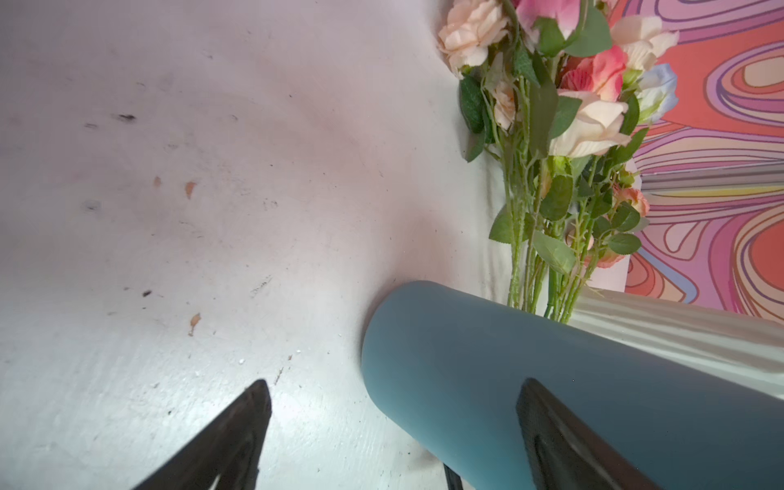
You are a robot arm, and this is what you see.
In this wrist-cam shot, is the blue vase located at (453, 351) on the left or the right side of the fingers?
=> Right.
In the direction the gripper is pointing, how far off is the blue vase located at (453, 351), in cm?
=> 4.4 cm.
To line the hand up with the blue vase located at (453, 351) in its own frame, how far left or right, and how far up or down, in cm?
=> 3.2 cm to the right, then 2.8 cm down.
